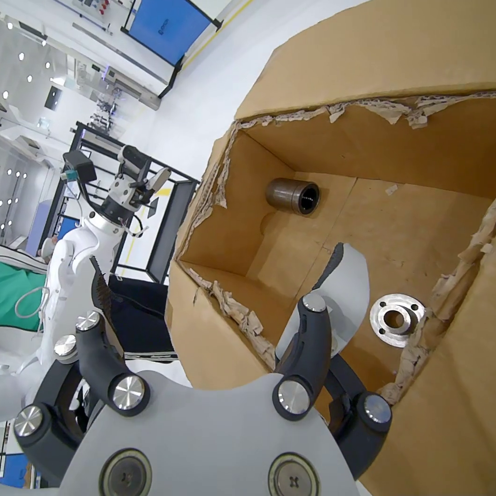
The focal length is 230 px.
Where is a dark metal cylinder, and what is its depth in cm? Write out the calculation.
Position in the image: (293, 197)
Edges: (265, 192), (319, 201)
Size in pixels = √((319 − 265)² + (201 − 192)²) = 55 px
True size ≈ 9.2 cm
Depth = focal length × true size / size in pixels = 230 × 9.2 / 55 = 38.5 cm
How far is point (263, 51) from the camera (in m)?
1.900
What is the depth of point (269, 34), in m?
1.889
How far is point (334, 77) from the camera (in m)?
0.201
